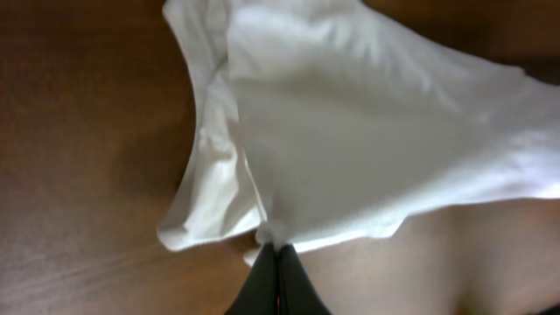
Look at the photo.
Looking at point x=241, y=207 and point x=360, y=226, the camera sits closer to point x=241, y=207.
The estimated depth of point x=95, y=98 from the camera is 0.180 m.
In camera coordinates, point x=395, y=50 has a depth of 0.231 m.
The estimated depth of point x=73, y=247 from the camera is 0.208 m.
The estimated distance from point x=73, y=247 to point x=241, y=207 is 0.126 m.
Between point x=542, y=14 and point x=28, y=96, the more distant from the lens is point x=542, y=14.
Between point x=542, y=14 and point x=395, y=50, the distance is 0.162 m.
